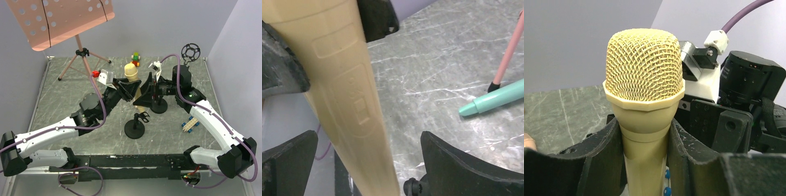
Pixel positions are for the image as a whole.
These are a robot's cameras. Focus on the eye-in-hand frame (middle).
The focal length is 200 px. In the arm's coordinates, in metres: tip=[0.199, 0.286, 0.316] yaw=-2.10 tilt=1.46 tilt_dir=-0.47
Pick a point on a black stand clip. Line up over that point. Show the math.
Black stand clip: pixel (410, 192)
Where the gripper would land: (367, 134)
Gap right in the picture ≈ -0.014 m (measured parallel to the ground, though from here the point appears right of the landing spot)
Gap up in the picture ≈ -0.021 m
Picture right, in the arm's axes = (cos(yaw), sin(yaw)) = (cos(-2.10), sin(-2.10)) = (-0.505, -0.863)
Picture up, in the arm's axes = (-sin(yaw), cos(yaw)) = (0.863, -0.505)
Move = gap right × picture right + gap up × picture up = -0.014 × (-0.505, -0.863) + (-0.021) × (0.863, -0.505) = (-0.011, 0.023) m
Target = tip + move = (0.199, 0.286) + (-0.011, 0.023) = (0.188, 0.309) m
Distance to move = √((-0.011)² + 0.023²) = 0.025 m
Lined up before moving (within 0.02 m)? 0.025 ≥ 0.02, so no
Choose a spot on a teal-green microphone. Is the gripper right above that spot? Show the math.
Teal-green microphone: pixel (518, 90)
Where the gripper would land: (367, 134)
Gap right in the picture ≈ 0.161 m
Gap up in the picture ≈ 0.168 m
Picture right, in the arm's axes = (cos(yaw), sin(yaw)) = (cos(-2.10), sin(-2.10)) = (-0.505, -0.863)
Picture up, in the arm's axes = (-sin(yaw), cos(yaw)) = (0.863, -0.505)
Move = gap right × picture right + gap up × picture up = 0.161 × (-0.505, -0.863) + 0.168 × (0.863, -0.505) = (0.064, -0.224) m
Target = tip + move = (0.199, 0.286) + (0.064, -0.224) = (0.263, 0.062) m
Distance to move = √(0.064² + (-0.224)²) = 0.233 m
Lined up (within 0.02 m)? 0.233 ≥ 0.02, so no
